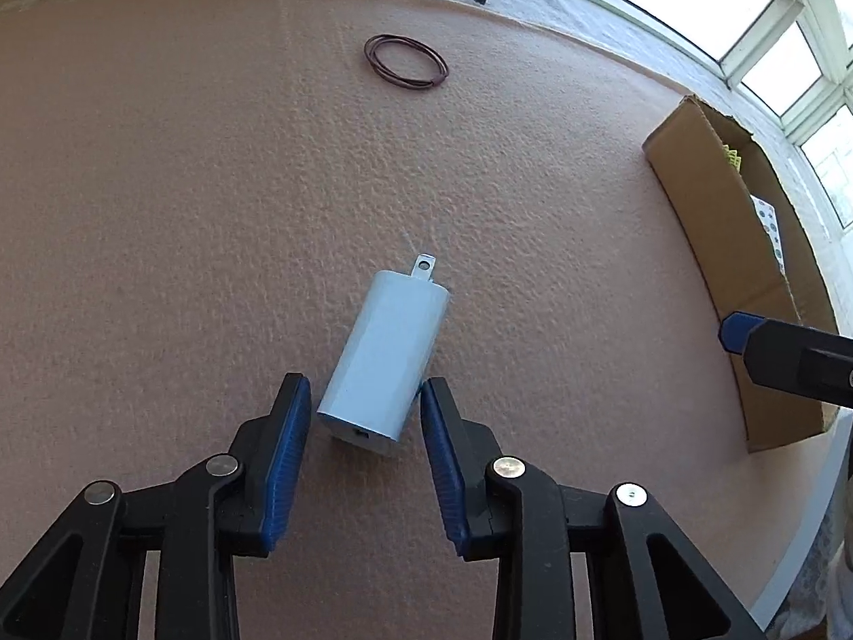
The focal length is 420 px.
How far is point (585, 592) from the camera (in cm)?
11.9
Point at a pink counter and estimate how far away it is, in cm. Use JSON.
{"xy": [92, 221], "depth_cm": 13.9}
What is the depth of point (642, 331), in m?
0.188
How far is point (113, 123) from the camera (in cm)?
16.1
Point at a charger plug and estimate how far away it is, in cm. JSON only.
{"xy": [382, 360], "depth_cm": 10.9}
